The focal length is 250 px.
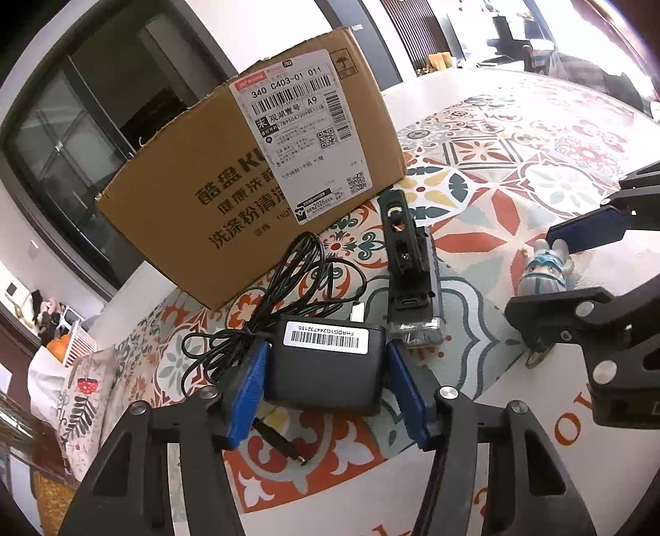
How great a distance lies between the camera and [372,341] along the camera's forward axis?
11.1cm

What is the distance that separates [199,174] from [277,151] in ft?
0.19

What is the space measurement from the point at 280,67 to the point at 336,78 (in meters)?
0.04

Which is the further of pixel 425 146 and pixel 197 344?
pixel 425 146

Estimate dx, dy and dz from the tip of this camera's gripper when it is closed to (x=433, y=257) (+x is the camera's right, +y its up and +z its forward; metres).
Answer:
(0.059, 0.048, 0.002)

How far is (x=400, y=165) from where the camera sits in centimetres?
21.6

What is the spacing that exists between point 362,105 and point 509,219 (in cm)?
14.1

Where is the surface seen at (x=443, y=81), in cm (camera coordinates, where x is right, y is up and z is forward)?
(28.6, 49.1, 43.2)

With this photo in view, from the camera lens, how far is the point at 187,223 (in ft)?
0.55

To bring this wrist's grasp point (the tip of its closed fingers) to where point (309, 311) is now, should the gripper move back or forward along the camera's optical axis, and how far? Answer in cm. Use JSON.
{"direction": "forward", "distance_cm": 2.0}

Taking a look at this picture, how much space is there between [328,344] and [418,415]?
0.172ft

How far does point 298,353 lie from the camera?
109 millimetres

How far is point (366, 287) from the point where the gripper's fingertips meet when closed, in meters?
0.06

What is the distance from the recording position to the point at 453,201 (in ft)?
0.59

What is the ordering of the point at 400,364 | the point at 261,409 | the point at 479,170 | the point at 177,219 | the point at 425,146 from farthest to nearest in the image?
the point at 425,146, the point at 479,170, the point at 177,219, the point at 261,409, the point at 400,364

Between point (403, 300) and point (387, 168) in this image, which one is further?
point (387, 168)

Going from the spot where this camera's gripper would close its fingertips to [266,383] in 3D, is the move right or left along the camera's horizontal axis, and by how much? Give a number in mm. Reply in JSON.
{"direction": "left", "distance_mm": 27}

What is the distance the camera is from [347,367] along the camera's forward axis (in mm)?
105

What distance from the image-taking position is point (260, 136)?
15.3cm

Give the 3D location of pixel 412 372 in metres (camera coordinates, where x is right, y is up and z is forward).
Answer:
(0.033, -0.035, 0.089)

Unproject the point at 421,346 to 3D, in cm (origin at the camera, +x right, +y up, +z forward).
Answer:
(4.7, -3.3, 11.7)

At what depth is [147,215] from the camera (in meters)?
0.15

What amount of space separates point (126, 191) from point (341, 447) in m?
0.21

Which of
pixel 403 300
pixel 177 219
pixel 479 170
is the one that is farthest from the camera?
pixel 479 170

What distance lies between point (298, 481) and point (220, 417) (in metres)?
0.07

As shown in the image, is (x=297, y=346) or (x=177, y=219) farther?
(x=177, y=219)

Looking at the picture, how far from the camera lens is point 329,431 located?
0.387 feet
